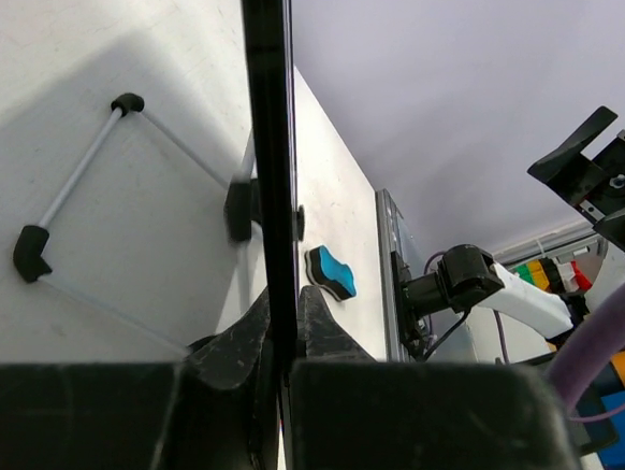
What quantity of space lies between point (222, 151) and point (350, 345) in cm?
31.5

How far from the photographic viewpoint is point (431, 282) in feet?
2.164

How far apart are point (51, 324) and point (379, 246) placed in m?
0.601

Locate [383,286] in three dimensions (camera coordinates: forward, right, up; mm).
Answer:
(647, 110, -79)

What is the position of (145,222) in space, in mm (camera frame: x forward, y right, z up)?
(256, -102, 8)

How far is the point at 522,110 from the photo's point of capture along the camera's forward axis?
0.778 metres

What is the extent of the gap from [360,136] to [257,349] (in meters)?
0.773

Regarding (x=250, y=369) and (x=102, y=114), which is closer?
(x=250, y=369)

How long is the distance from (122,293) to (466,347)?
101.0cm

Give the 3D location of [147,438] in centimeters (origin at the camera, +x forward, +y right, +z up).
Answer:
(3.3, -1.3, -1.6)

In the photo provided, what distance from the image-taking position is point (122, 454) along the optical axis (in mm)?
30

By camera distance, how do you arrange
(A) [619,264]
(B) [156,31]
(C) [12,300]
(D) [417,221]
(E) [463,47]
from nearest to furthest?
(C) [12,300] → (B) [156,31] → (A) [619,264] → (E) [463,47] → (D) [417,221]

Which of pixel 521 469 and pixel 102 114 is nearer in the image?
pixel 521 469

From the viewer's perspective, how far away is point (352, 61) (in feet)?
2.424

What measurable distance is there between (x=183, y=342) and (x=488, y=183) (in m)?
0.790

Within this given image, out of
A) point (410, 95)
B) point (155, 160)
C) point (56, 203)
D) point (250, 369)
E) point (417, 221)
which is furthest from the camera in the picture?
point (417, 221)

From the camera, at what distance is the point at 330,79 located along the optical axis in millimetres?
758

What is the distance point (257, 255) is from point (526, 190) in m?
0.731

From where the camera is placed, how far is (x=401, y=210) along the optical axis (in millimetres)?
927

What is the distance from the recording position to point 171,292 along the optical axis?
0.823ft

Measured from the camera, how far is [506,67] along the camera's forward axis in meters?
0.733

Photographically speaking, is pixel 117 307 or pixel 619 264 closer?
pixel 117 307

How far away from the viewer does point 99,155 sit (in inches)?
9.68
